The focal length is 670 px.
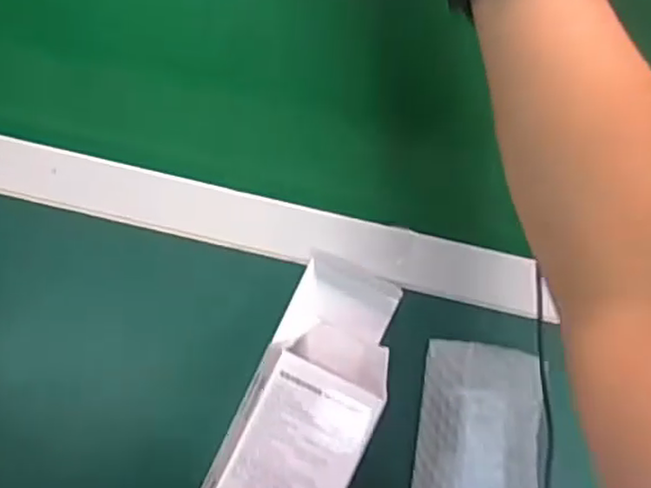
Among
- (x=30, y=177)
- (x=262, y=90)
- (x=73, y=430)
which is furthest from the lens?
(x=262, y=90)

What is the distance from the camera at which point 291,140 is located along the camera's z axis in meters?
0.64

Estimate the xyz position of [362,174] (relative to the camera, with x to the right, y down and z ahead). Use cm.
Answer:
(2.9, -6.4, 63.1)

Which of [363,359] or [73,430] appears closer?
[363,359]

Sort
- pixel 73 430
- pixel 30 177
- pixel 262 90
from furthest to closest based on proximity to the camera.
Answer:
pixel 262 90
pixel 73 430
pixel 30 177

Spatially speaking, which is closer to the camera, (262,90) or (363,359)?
(363,359)

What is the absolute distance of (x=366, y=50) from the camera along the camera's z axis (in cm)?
61.1

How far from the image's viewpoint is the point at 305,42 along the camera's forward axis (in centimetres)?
61.8

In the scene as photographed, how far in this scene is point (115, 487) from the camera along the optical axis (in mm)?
580

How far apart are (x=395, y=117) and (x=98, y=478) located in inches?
16.45

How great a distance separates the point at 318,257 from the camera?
0.50m

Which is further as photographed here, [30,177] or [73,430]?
[73,430]

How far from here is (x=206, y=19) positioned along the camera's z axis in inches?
24.14

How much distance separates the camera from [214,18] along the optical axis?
0.61 m

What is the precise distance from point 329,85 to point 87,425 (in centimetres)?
38.0

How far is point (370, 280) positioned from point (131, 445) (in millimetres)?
282

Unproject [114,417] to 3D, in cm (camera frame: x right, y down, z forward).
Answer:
(-19.7, 16.0, 59.3)

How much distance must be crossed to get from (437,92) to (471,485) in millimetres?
326

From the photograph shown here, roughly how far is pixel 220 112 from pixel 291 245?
20.1cm

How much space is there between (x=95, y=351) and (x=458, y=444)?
1.094 ft

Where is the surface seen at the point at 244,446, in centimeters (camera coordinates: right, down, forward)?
(-5.2, 12.4, 40.4)

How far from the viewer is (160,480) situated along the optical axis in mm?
599

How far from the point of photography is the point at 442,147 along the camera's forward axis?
23.76 inches
